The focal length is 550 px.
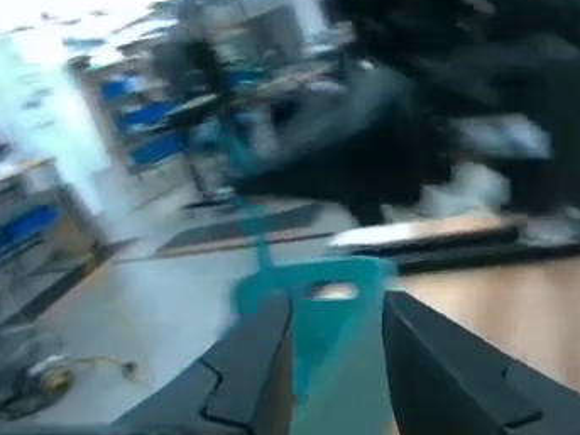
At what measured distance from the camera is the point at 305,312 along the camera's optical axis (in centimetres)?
57.2

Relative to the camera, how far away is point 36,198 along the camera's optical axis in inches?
180.51

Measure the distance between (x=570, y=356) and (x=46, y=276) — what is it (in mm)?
4493

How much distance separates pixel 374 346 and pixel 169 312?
2.940 metres

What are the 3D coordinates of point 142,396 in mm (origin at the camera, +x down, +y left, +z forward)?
(801, 657, 2442)

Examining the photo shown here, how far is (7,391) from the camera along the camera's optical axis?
2.925m

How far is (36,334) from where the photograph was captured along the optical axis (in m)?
3.402

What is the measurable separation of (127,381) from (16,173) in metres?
2.656

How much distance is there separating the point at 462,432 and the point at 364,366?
361mm

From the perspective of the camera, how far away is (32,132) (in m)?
4.732

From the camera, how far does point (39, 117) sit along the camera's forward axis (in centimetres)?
476.8

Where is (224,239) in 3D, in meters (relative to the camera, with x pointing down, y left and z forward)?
(0.165, 0.494, 4.112)

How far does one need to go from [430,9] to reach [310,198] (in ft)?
0.330

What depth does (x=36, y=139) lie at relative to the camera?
474.9 centimetres

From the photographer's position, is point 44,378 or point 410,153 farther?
point 44,378

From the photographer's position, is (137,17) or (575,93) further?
(137,17)

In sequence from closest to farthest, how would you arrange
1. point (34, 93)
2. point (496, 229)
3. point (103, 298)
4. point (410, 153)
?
point (410, 153), point (496, 229), point (103, 298), point (34, 93)

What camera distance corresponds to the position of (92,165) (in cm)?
507.1

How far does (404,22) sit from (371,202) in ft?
0.280

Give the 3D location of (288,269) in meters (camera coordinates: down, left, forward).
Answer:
(0.054, 0.002, 0.568)

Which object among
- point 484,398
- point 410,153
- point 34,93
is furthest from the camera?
point 34,93

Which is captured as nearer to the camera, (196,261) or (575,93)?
(575,93)

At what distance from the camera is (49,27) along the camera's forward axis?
4.754 meters
